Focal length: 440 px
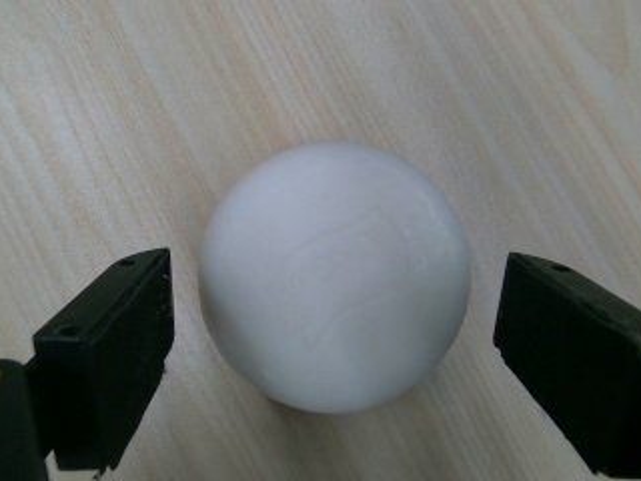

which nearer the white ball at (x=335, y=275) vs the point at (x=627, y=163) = The white ball at (x=335, y=275).
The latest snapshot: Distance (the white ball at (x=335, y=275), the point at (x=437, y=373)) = 6.3 cm.
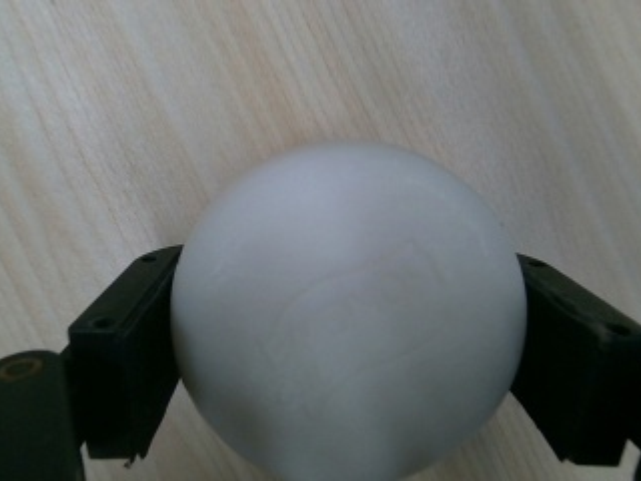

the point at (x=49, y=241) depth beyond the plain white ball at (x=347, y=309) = 3.9 cm.
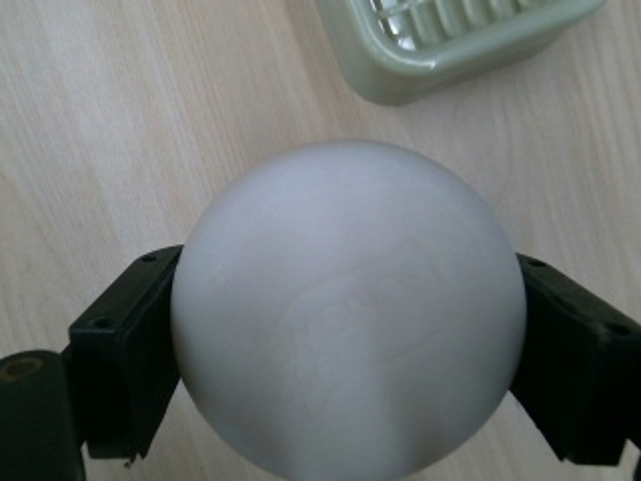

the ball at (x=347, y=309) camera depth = 6.2 cm.
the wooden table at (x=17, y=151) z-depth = 15.6 cm.
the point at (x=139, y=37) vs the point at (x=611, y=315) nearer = The point at (x=611, y=315).
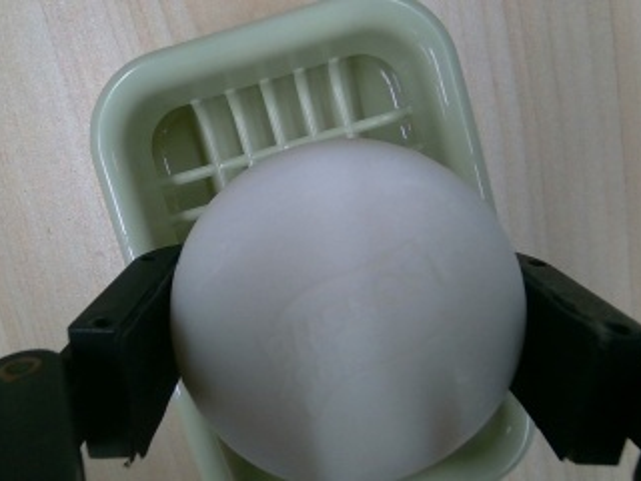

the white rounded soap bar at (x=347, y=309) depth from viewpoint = 6.5 cm.
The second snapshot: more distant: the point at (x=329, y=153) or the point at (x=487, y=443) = The point at (x=487, y=443).
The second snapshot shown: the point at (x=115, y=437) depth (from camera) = 6.4 cm.
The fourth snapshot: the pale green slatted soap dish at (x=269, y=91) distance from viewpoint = 11.0 cm.
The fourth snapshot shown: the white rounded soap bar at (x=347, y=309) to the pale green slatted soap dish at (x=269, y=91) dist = 6.7 cm.
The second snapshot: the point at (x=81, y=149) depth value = 10.2 cm.
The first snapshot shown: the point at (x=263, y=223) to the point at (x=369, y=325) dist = 3.4 cm.
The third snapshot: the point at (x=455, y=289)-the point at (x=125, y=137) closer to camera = The point at (x=455, y=289).
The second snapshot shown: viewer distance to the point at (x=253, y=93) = 10.3 cm.
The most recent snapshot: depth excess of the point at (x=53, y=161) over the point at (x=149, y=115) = 2.8 cm.
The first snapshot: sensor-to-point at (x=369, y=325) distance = 10.1 cm.
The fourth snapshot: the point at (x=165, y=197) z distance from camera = 10.6 cm.
